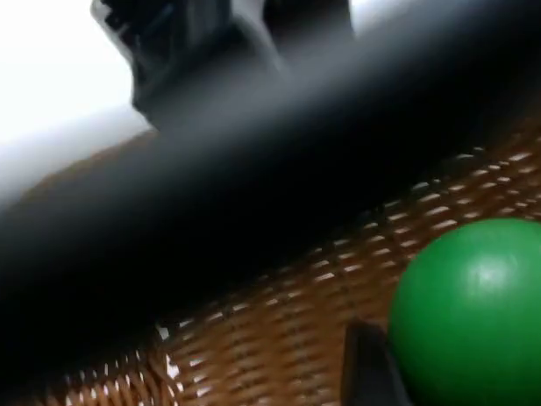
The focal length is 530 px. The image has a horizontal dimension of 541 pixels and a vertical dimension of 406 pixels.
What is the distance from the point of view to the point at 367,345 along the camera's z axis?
0.339ft

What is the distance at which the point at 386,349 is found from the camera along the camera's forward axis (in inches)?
3.93

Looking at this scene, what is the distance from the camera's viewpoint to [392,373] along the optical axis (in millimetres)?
95

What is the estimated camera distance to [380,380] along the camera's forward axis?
0.092 metres

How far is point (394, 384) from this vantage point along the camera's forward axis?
92 mm

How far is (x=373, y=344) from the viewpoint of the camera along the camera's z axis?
4.11 inches
